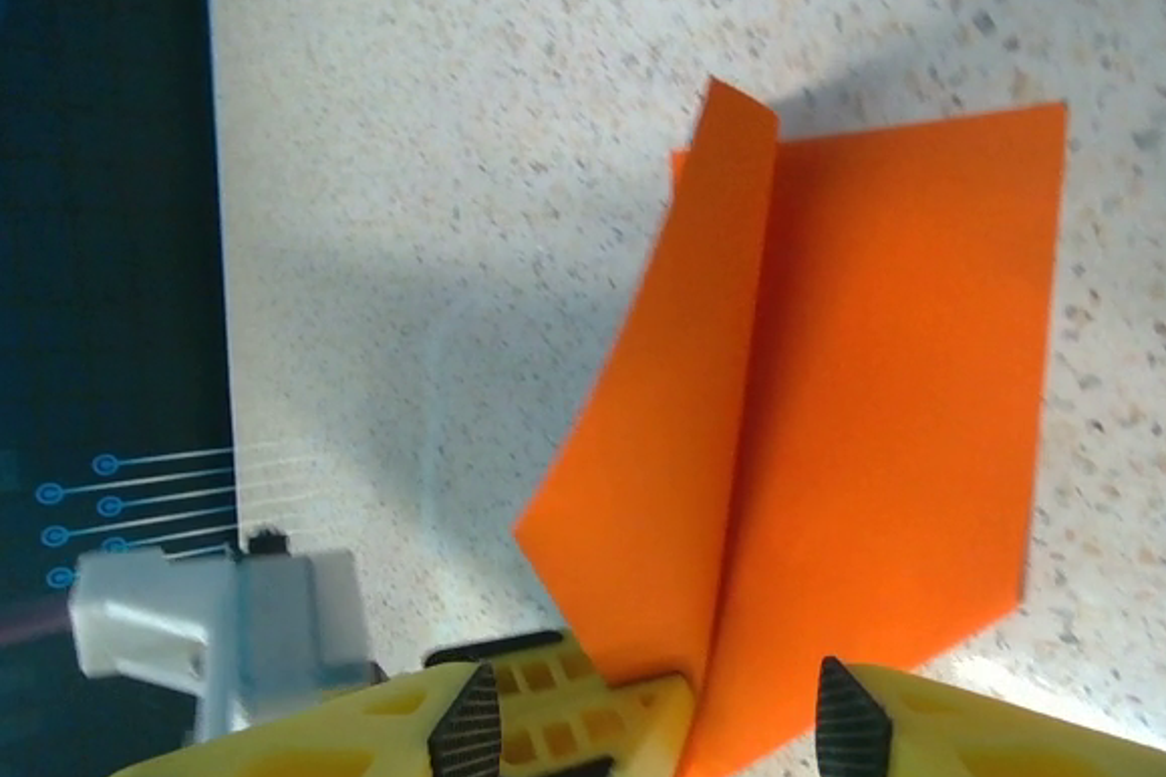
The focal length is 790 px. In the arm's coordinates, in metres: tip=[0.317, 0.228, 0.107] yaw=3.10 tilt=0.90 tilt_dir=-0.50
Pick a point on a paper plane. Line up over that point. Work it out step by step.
Paper plane: pixel (887, 363)
Spot straight below the gripper: (1030, 542)
Error right in the picture ≈ -0.033 m
Error up in the picture ≈ 0.036 m
Picture right, in the arm's axes = (cos(yaw), sin(yaw)) = (cos(3.10), sin(3.10)) = (-0.999, 0.042)
Picture up, in the arm's axes = (-sin(yaw), cos(yaw)) = (-0.042, -0.999)
Move = error right × picture right + error up × picture up = -0.033 × (-0.999, 0.042) + 0.036 × (-0.042, -0.999) = (0.031, -0.037) m
Goal = tip + move = (0.317, 0.228) + (0.031, -0.037) = (0.348, 0.191) m
Distance to move = √(0.031² + (-0.037)²) = 0.048 m
Lined up to begin with (within 0.02 m)? 0.048 ≥ 0.02, so no
